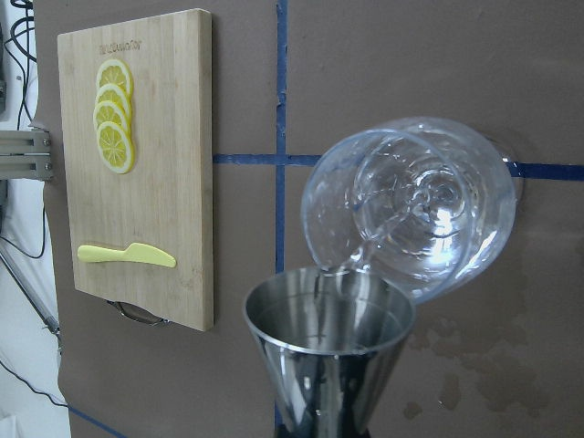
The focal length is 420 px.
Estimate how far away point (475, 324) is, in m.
0.326
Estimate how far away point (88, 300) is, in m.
0.594
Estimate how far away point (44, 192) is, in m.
0.604
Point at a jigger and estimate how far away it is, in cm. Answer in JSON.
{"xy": [329, 328], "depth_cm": 19.6}
